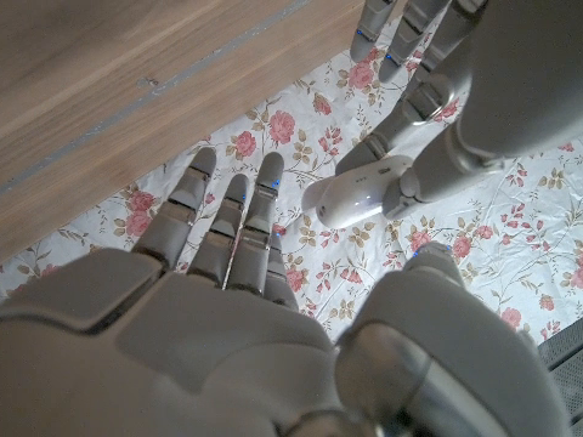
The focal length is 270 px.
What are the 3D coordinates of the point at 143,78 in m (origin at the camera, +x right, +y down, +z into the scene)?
(-0.157, -0.137, 0.278)

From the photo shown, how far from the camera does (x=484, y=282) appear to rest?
0.713 metres

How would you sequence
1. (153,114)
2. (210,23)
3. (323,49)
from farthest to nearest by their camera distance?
(323,49)
(153,114)
(210,23)

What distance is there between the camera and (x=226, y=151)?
1.962ft

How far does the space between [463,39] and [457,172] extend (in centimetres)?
8.1

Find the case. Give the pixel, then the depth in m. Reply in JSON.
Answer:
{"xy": [354, 198], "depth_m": 0.146}

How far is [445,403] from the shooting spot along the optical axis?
0.144 feet

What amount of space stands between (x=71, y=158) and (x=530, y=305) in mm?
1013

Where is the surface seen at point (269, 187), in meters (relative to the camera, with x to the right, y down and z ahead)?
(-0.013, -0.016, 0.149)

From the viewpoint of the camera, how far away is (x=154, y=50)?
25.4 cm

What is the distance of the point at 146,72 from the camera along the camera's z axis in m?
0.272

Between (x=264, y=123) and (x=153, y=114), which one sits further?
(x=264, y=123)

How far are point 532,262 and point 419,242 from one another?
297 millimetres

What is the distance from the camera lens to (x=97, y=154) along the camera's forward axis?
360 mm

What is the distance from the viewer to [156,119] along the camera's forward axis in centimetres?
37.3

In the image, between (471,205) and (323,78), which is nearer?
(323,78)

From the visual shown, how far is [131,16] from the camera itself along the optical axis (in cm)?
20.6

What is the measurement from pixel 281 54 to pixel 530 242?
0.729m
